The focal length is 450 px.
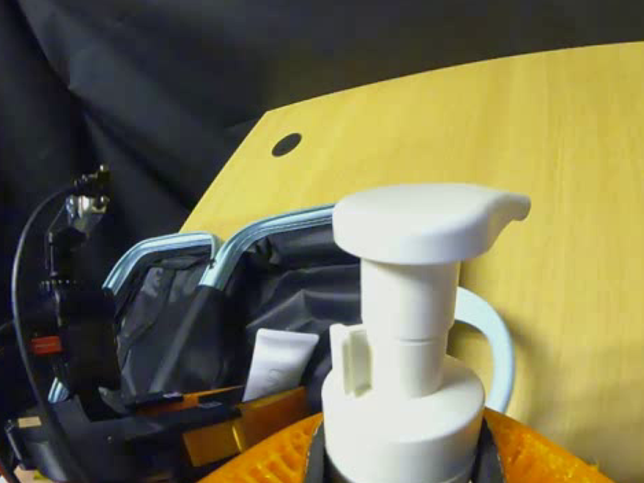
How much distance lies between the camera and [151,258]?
568mm

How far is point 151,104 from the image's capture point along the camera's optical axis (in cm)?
88.2

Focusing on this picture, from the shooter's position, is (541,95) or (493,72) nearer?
(541,95)

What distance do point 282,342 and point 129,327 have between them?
260mm

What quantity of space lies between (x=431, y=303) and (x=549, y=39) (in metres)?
0.61

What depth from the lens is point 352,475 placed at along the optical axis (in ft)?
0.34

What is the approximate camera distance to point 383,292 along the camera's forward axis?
0.306 feet

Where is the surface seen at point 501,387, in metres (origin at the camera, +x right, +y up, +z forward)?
(0.101, -0.097, 0.227)

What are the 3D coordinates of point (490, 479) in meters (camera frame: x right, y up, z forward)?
(0.040, -0.069, 0.091)

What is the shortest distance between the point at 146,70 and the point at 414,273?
3.007 feet

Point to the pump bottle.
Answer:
[407,376]

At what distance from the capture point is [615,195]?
0.33m

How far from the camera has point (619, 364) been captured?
0.24 meters

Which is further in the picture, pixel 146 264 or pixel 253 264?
pixel 146 264

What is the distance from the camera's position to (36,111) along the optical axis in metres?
0.78

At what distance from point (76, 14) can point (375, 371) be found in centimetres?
100.4

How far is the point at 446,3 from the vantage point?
51.8cm

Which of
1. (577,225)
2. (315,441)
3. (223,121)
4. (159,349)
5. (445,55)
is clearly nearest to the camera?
(315,441)
